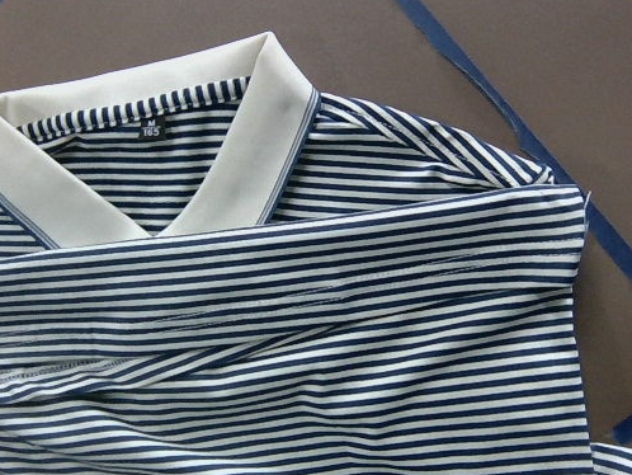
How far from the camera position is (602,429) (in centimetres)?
28.9

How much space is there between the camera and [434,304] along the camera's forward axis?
0.943ft

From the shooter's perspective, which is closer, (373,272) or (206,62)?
(373,272)

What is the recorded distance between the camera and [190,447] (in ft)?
1.00

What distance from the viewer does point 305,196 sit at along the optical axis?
30.5 centimetres

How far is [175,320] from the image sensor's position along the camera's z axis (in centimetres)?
29.7

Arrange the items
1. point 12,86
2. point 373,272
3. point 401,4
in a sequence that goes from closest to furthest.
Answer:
1. point 373,272
2. point 401,4
3. point 12,86

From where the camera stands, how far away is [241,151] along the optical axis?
30.2 centimetres

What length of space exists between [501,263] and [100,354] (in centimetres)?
20.9

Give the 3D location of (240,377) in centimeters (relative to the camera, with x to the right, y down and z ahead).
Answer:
(-3.8, 7.1, 29.4)

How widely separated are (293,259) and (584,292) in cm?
14.6

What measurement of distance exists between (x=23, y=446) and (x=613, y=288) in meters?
0.32

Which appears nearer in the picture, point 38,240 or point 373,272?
point 373,272

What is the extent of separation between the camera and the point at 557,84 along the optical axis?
0.30m

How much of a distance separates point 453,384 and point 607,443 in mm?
83

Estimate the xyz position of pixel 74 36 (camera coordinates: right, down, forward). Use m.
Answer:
(-0.136, -0.113, 0.334)

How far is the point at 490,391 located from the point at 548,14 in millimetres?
191

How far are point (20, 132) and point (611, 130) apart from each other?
309 millimetres

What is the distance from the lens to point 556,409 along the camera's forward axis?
0.917ft

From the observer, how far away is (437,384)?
289 mm

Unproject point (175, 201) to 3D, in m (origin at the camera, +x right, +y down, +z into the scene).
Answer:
(-0.075, -0.019, 0.316)

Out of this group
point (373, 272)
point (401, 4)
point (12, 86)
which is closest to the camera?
point (373, 272)

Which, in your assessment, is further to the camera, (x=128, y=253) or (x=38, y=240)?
(x=38, y=240)
